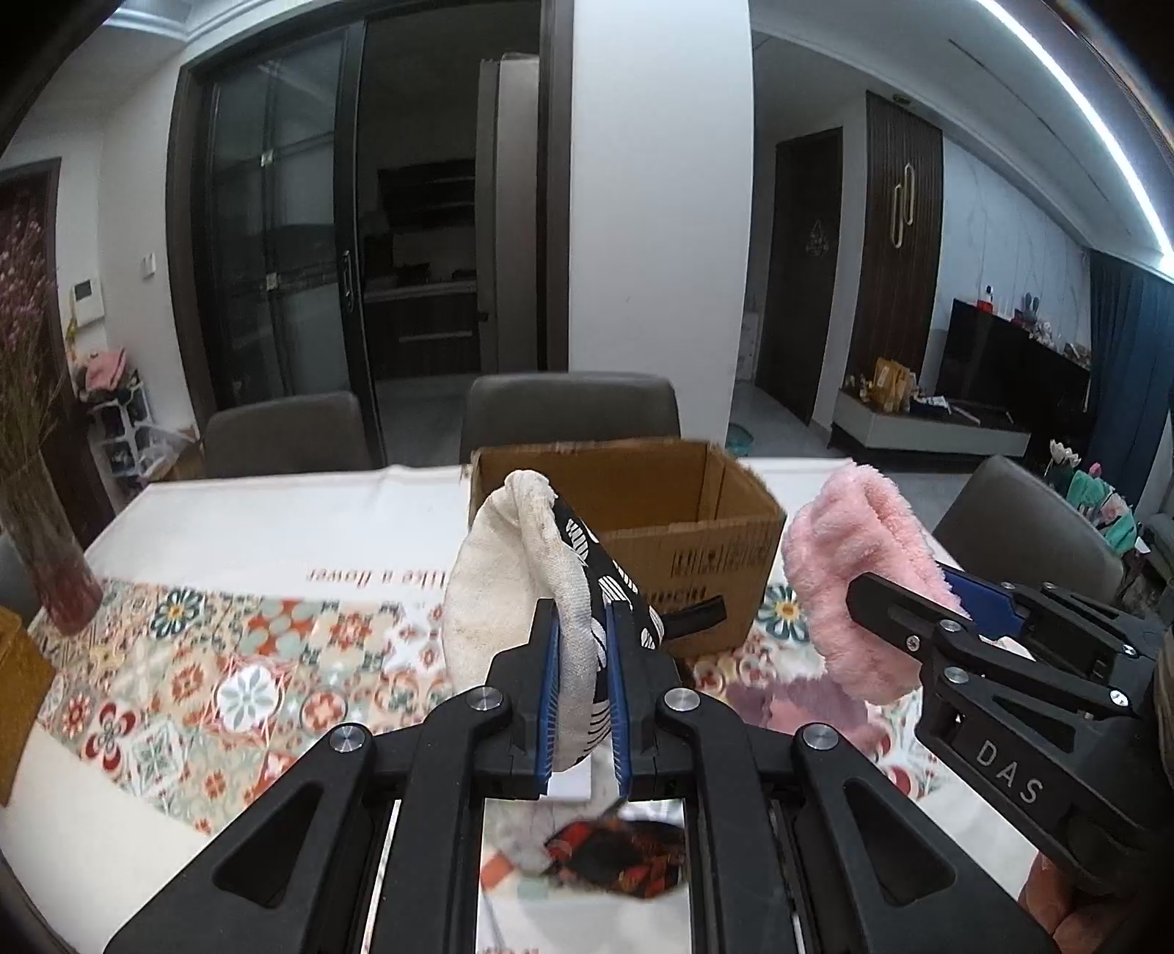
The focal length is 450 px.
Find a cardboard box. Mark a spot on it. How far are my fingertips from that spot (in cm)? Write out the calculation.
Where the fingertips would meet: pixel (581, 617), depth ≈ 13.1 cm
Cardboard box: pixel (687, 551), depth ≈ 30.5 cm
Ahead = object depth - fingertip depth = 30.5 - 13.1 = 17.4 cm
Right of the fingertips ≈ 7.3 cm
Down from the fingertips ≈ 0.1 cm
Straight-line distance = √(ahead² + right² + down²) = √(17.4² + 7.3² + 0.1²) = 18.9 cm
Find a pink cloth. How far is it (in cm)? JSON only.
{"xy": [858, 528], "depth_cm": 13.6}
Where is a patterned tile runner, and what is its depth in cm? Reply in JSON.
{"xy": [275, 671], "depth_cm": 34.6}
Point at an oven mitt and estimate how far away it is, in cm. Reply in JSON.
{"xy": [527, 548], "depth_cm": 13.2}
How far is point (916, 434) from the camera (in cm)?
207.6
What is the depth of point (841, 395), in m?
2.31
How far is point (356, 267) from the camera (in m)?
1.27
